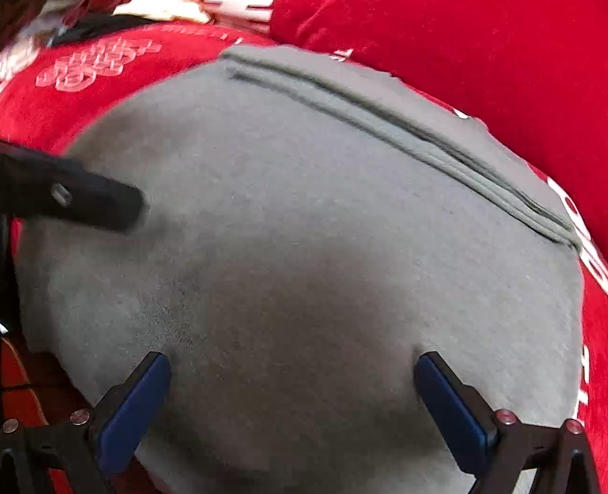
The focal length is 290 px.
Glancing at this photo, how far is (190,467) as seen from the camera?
0.084 m

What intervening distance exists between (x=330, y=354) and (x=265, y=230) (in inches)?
2.62

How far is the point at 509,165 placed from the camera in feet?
0.786

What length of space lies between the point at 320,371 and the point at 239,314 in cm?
4.1

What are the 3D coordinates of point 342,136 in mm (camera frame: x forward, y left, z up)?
(200, -28, 80)

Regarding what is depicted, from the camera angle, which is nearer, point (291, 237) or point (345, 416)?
point (345, 416)

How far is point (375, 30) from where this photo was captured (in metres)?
0.367

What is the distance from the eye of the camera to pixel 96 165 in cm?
15.3

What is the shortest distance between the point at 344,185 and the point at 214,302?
0.100 metres

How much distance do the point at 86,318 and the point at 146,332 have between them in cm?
3.9

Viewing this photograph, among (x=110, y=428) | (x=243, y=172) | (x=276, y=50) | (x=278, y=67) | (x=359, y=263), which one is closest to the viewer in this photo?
(x=110, y=428)

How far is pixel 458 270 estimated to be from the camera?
0.483 ft

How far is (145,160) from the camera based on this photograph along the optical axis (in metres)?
0.159

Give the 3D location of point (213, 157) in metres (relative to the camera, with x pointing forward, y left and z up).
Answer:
(0.167, 0.055, 0.055)

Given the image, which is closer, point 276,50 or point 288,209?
point 288,209

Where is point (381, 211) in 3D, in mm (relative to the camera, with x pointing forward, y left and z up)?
(161, -44, 20)

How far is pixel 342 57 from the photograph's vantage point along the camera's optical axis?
1.416 feet

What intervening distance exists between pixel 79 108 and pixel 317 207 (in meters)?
0.308

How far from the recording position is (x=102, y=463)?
0.147 feet

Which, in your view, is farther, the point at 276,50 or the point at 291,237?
the point at 276,50

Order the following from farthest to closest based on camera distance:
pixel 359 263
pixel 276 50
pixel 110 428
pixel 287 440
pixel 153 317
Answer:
1. pixel 276 50
2. pixel 359 263
3. pixel 153 317
4. pixel 287 440
5. pixel 110 428

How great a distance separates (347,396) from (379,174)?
13.6cm

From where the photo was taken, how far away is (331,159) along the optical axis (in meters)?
0.181
